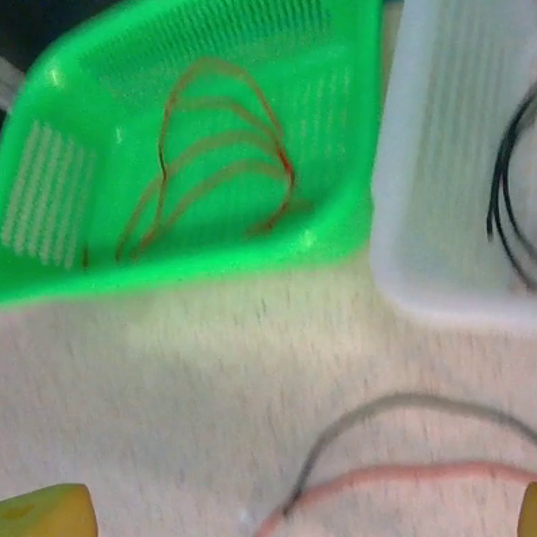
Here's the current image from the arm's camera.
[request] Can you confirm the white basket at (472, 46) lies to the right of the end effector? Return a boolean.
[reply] true
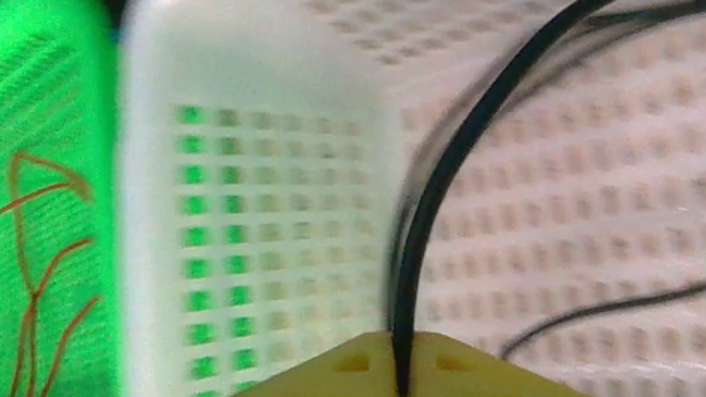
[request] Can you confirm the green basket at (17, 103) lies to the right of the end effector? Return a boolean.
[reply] false
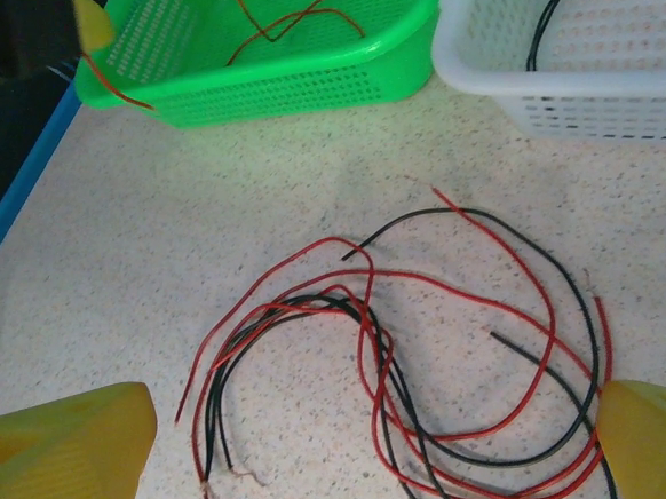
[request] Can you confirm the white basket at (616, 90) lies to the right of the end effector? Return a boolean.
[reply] true
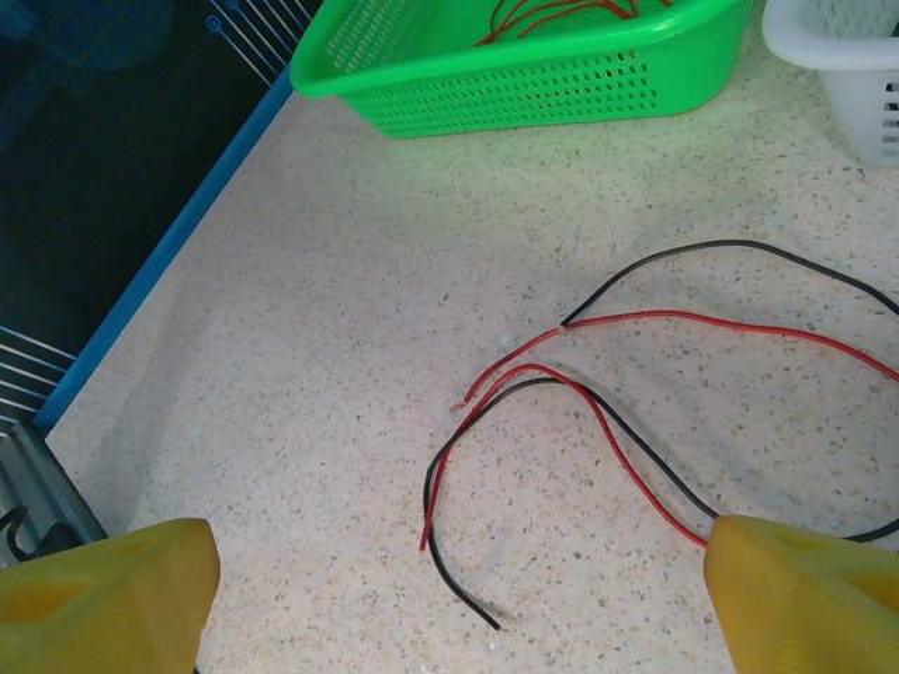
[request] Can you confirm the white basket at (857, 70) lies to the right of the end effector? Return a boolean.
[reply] true
